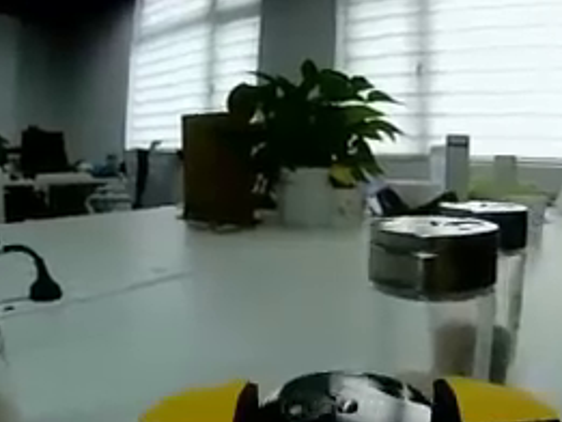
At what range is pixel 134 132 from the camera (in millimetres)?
4322

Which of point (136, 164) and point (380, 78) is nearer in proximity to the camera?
point (136, 164)

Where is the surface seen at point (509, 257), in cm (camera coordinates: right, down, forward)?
(12.5, 2.7, 22.7)

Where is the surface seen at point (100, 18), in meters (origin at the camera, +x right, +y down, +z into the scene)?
(-2.147, -2.139, 4.597)

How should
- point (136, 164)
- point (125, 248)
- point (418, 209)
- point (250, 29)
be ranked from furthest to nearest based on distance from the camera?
point (250, 29), point (136, 164), point (418, 209), point (125, 248)

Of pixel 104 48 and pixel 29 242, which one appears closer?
pixel 29 242

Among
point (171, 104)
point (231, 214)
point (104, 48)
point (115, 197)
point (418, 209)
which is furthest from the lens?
point (104, 48)

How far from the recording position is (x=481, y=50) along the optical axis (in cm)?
228.2

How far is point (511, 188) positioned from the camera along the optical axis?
3.460ft

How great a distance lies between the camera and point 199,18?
3702mm

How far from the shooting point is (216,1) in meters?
3.564

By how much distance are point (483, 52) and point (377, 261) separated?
2.534 metres

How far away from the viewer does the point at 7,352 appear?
1.005ft

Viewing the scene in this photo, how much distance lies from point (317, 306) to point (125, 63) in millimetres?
4432

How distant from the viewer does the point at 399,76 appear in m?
2.621

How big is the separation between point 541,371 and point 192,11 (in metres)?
4.075

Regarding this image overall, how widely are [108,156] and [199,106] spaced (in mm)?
1083

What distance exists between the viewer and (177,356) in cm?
33.3

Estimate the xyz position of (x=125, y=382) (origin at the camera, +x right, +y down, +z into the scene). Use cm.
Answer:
(-10.9, 11.7, 28.5)

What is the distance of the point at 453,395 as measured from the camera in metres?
0.091

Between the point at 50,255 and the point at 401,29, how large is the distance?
2.515m

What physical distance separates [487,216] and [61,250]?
2.193 feet

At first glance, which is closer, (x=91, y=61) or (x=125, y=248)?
(x=125, y=248)
